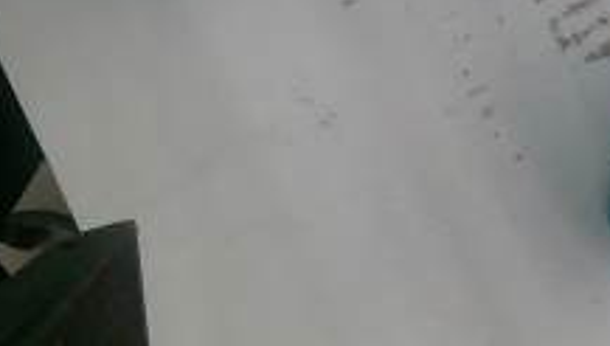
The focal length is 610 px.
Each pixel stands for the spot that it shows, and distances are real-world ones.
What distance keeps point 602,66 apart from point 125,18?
0.21 metres

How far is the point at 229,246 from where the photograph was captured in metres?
0.27

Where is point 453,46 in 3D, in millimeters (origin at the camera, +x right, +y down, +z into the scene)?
(63, -53, 256)

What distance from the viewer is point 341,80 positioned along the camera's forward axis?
264 millimetres

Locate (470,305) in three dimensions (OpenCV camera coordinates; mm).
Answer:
(70, 55, 248)

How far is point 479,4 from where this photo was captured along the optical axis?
0.25m

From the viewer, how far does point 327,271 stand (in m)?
0.26

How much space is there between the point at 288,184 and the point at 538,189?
0.10 metres

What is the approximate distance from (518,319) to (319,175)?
0.10 metres

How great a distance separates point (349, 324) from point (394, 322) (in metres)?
0.02

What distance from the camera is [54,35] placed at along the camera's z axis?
28.9 centimetres

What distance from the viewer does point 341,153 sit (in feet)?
0.86

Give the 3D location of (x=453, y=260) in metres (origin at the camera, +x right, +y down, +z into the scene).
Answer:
(0.063, 0.036, 0.250)

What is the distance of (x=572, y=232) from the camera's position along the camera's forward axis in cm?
24.1

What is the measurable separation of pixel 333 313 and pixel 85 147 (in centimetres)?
13.4

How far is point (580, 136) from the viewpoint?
243 mm

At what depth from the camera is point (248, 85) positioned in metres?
0.27

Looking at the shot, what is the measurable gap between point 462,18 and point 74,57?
173 mm
